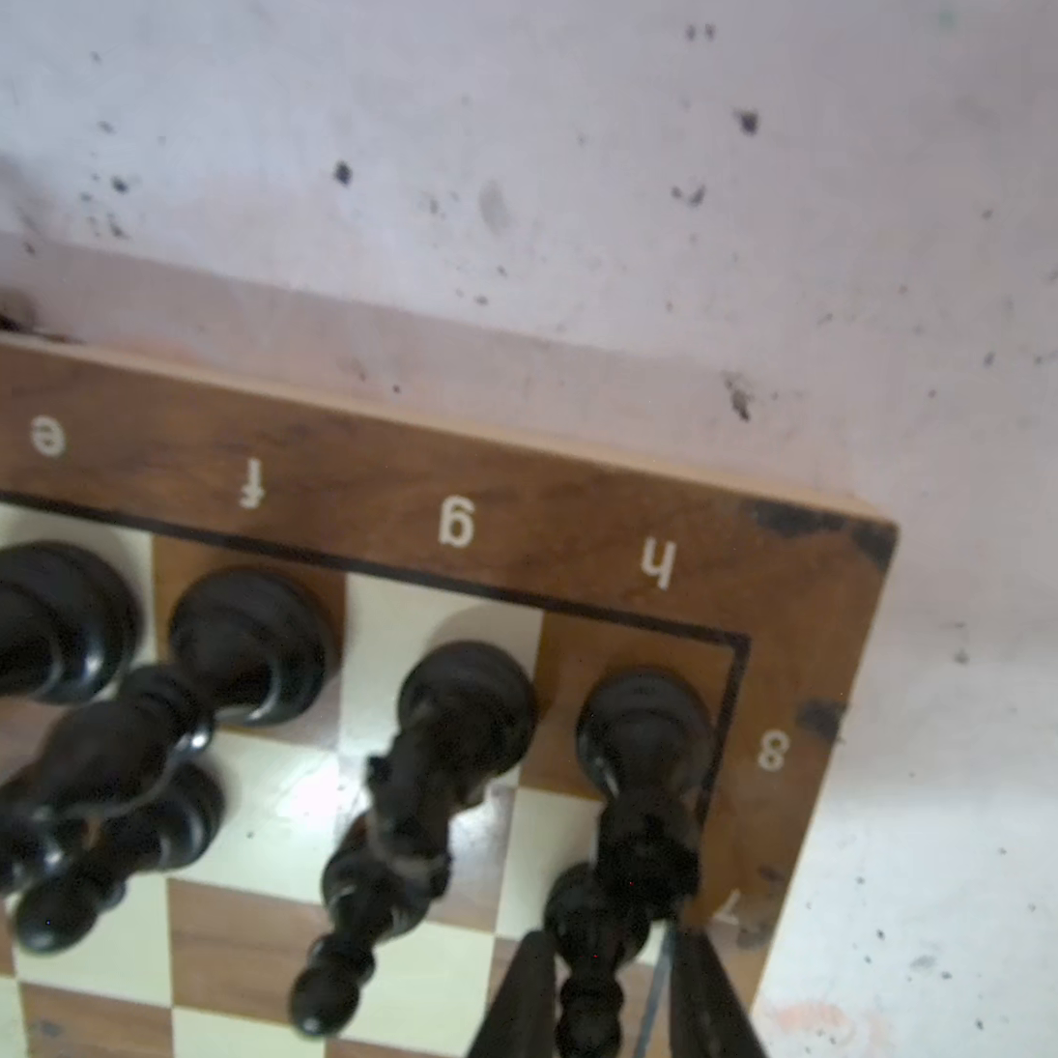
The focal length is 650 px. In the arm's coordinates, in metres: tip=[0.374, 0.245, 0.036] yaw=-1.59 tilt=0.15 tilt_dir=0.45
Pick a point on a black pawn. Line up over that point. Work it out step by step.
Black pawn: at (585, 994)
Where the gripper would land: (613, 858)
Offset right in the picture ≈ -0.001 m
Offset up in the picture ≈ 0.012 m, ignoring height (the point only appears below the landing spot because of the viewpoint)
Picture right, in the arm's axes = (cos(yaw), sin(yaw)) = (cos(-1.59), sin(-1.59)) = (-0.019, -1.000)
Picture up, in the arm's axes = (-sin(yaw), cos(yaw)) = (1.000, -0.019)
Move = offset right · picture right + offset up · picture up = -0.001 · (-0.019, -1.000) + 0.012 · (1.000, -0.019) = (0.012, 0.001) m
Goal = tip + move = (0.374, 0.245) + (0.012, 0.001) = (0.386, 0.246) m
Distance to move = √(0.012² + 0.001²) = 0.012 m
Lined up before moving (within 0.02 m)? 0.012 < 0.02, so yes
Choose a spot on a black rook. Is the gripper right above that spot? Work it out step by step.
Black rook: at (641, 724)
Where the gripper would land: (613, 858)
Offset right in the picture ≈ 0.004 m
Offset up in the picture ≈ 0.039 m
Picture right, in the arm's axes = (cos(yaw), sin(yaw)) = (cos(-1.59), sin(-1.59)) = (-0.019, -1.000)
Picture up, in the arm's axes = (-sin(yaw), cos(yaw)) = (1.000, -0.019)
Move = offset right · picture right + offset up · picture up = 0.004 · (-0.019, -1.000) + 0.039 · (1.000, -0.019) = (0.039, -0.005) m
Goal = tip + move = (0.374, 0.245) + (0.039, -0.005) = (0.413, 0.240) m
Distance to move = √(0.039² + (-0.005)²) = 0.039 m
Lined up (within 0.02 m)? 0.039 ≥ 0.02, so no
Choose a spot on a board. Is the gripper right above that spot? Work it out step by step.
Board: at (324, 463)
Where the gripper would land: (613, 858)
Offset right in the picture ≈ -0.035 m
Offset up in the picture ≈ 0.066 m
Picture right, in the arm's axes = (cos(yaw), sin(yaw)) = (cos(-1.59), sin(-1.59)) = (-0.019, -1.000)
Picture up, in the arm's axes = (-sin(yaw), cos(yaw)) = (1.000, -0.019)
Move = offset right · picture right + offset up · picture up = -0.035 · (-0.019, -1.000) + 0.066 · (1.000, -0.019) = (0.067, 0.034) m
Goal = tip + move = (0.374, 0.245) + (0.067, 0.034) = (0.441, 0.279) m
Distance to move = √(0.067² + 0.034²) = 0.075 m
Lined up (within 0.02 m)? 0.075 ≥ 0.02, so no
